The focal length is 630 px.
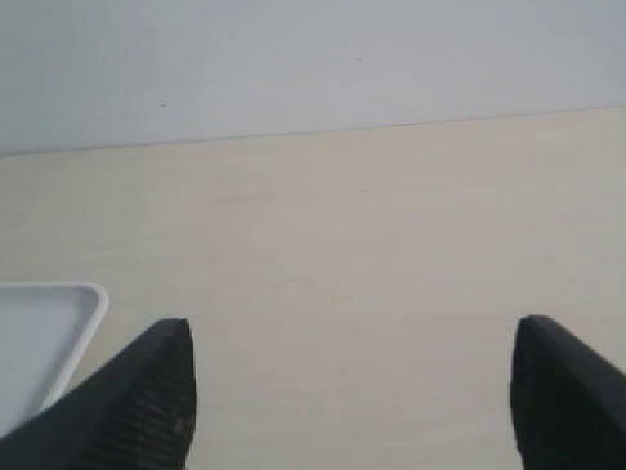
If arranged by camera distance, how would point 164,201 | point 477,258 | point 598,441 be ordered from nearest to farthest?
point 598,441
point 477,258
point 164,201

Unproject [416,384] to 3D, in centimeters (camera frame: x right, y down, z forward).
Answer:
(6.1, 8.7, 37.5)

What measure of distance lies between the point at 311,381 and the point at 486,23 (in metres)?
0.434

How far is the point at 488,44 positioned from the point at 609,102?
0.165 metres

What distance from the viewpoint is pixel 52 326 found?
1.460 ft

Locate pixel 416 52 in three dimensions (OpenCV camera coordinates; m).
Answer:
(0.109, -0.192, 0.651)

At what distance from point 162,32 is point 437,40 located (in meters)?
0.278

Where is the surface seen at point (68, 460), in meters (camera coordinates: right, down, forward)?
(-0.027, 0.025, 0.076)

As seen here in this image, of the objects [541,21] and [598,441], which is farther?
[541,21]

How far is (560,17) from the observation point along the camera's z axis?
0.635m

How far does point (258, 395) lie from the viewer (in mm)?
378

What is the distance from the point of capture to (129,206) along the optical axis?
0.585m

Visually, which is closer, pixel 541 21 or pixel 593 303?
pixel 593 303

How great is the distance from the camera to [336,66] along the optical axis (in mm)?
656

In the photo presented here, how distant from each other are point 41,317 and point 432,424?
27.4cm

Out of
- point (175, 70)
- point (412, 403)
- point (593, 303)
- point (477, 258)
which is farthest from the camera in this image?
point (175, 70)

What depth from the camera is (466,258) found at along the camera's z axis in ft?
1.562

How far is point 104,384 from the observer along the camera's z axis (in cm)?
9.4

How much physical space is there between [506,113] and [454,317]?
0.359 m

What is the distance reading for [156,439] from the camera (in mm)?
102

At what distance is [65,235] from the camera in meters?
0.548

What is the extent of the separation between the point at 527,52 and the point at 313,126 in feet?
0.798

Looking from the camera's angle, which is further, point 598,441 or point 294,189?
point 294,189
